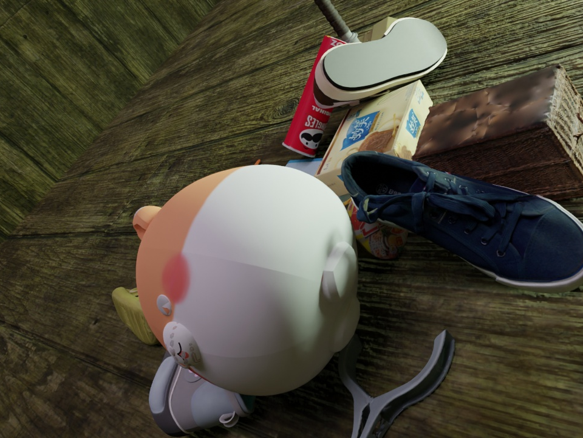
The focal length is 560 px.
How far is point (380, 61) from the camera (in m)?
0.971
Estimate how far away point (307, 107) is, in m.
1.040
